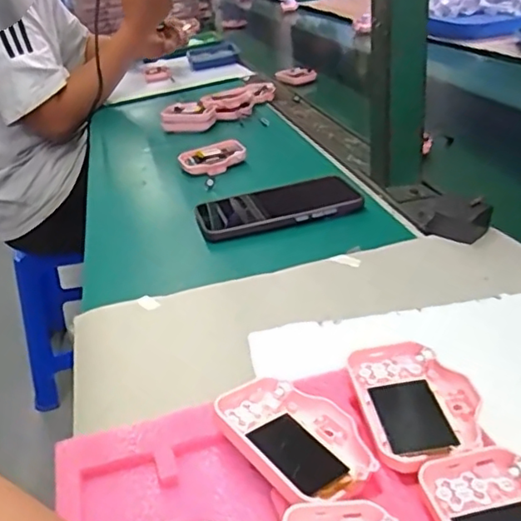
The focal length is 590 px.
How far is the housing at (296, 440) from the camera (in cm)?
31.9
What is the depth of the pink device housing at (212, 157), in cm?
75.8
